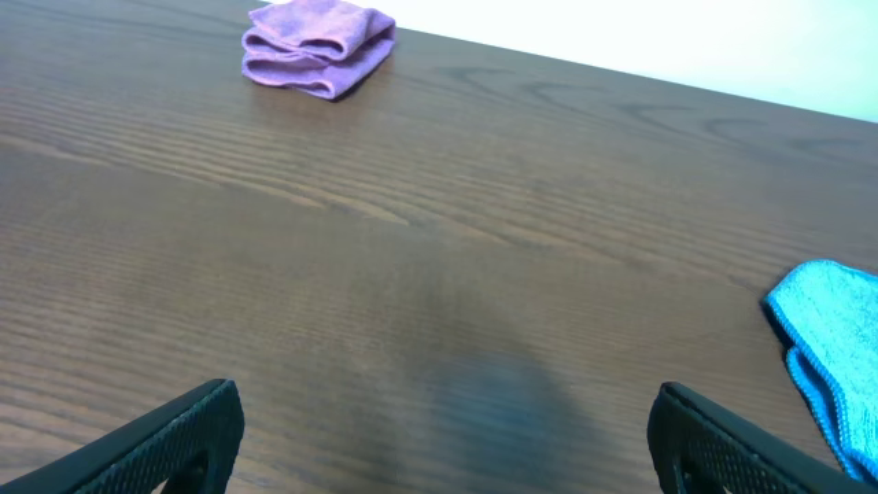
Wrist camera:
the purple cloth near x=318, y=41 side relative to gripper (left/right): left
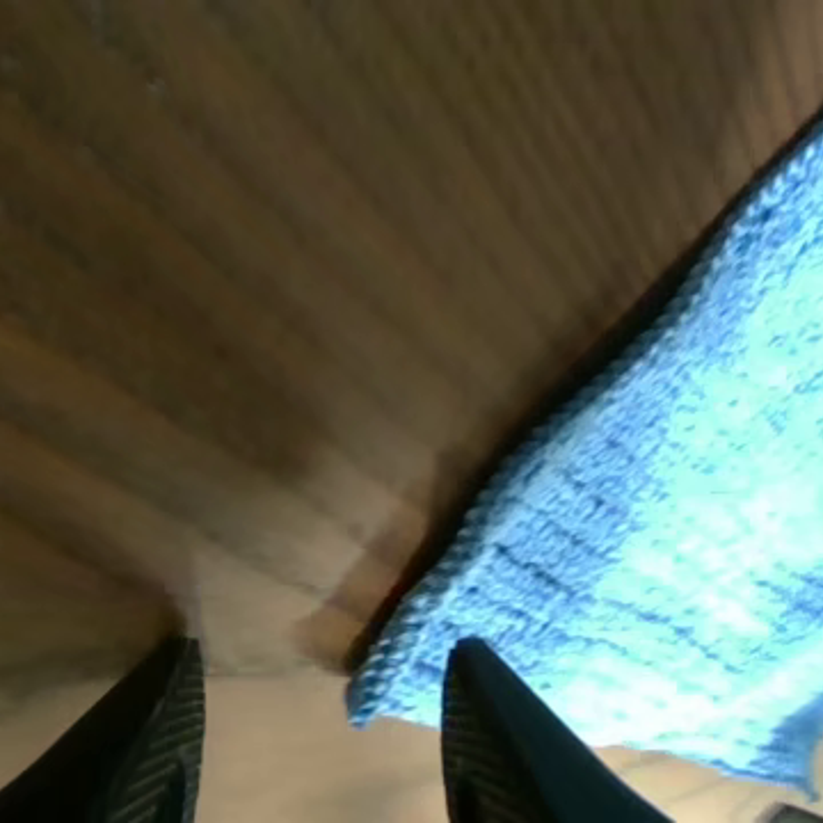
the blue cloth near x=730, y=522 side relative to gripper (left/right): right
